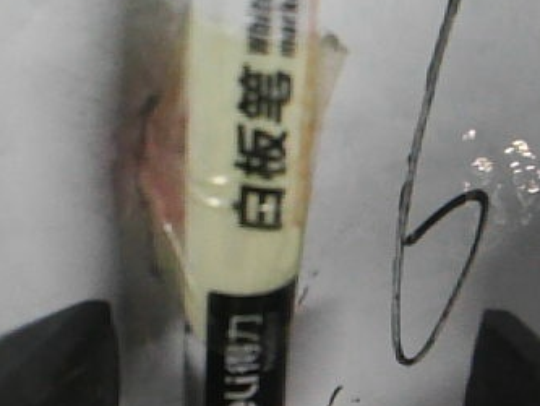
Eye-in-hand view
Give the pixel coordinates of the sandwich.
Sandwich not found
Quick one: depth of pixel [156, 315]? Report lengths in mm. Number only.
145
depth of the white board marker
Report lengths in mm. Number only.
105
